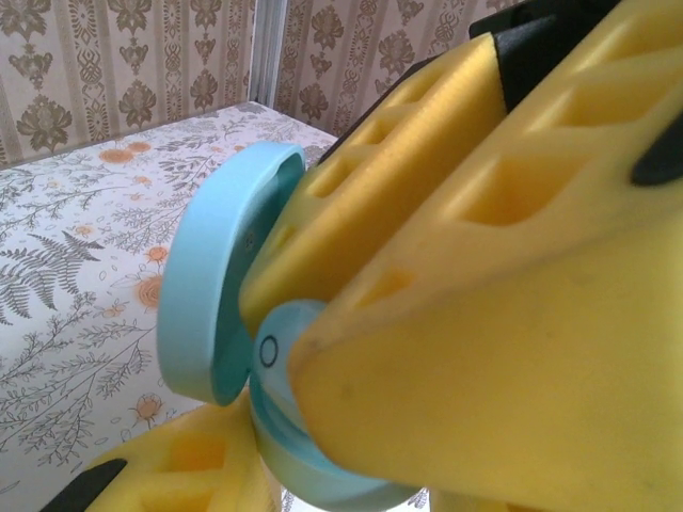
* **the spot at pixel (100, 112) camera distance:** 58.6 cm
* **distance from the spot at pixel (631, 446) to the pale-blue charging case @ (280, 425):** 4.9 cm
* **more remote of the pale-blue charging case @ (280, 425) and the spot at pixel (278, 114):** the spot at pixel (278, 114)
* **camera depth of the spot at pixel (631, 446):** 3.0 cm
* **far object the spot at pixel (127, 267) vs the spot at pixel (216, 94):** the spot at pixel (216, 94)
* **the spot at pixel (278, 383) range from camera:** 5.3 cm
